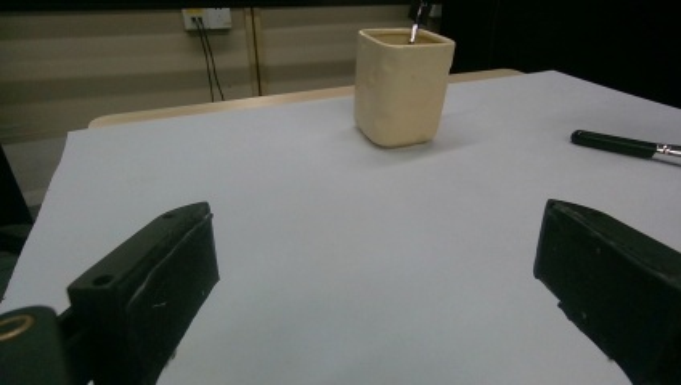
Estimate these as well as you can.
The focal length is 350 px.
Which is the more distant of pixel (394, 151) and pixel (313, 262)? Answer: pixel (394, 151)
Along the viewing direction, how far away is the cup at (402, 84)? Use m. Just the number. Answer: 0.336
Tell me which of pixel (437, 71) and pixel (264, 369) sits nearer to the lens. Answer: pixel (264, 369)
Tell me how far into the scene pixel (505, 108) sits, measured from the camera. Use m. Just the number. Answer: 0.500
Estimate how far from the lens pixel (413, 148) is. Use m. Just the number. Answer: 0.388
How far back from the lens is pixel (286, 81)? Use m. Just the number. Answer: 1.617
